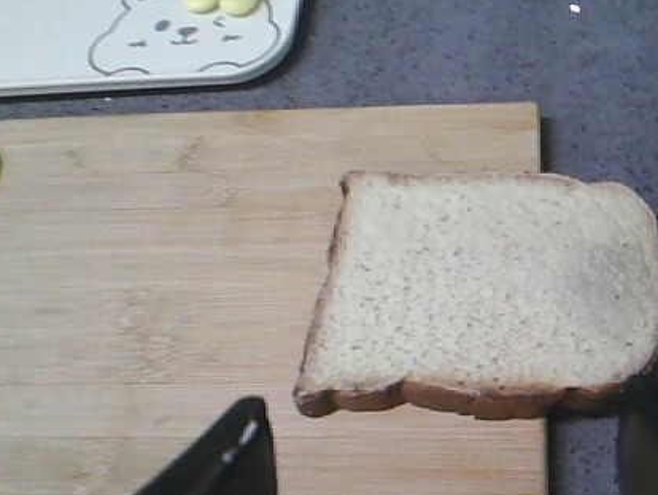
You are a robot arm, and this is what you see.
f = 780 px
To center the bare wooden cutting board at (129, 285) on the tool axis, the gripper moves 14.1 cm to the left and 7.4 cm down.
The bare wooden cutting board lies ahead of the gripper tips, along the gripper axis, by 21.8 cm.
